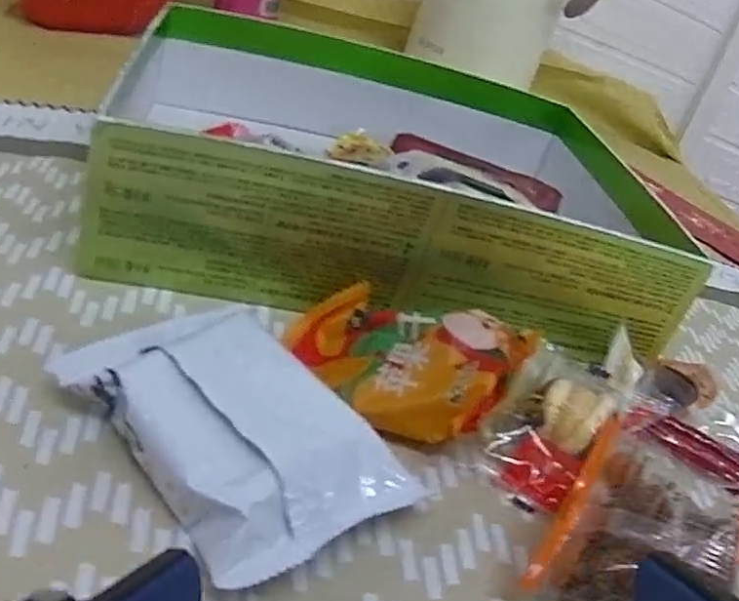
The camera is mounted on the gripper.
the point at <142, 433> depth	20.2 cm
front-most of the point at <178, 163>, the point at <582, 253>	the point at <178, 163>
the point at <301, 318> / the point at <582, 253> distance	12.3 cm
distance from camera to the point at <560, 267>	30.9 cm
depth of the point at <214, 224>	27.8 cm
the point at <178, 163> distance from the point at <214, 224>	3.0 cm
the point at <166, 77> minus the point at <301, 318> depth	15.2 cm
real distance the point at <166, 77> to the point at <560, 267>	28.3 cm
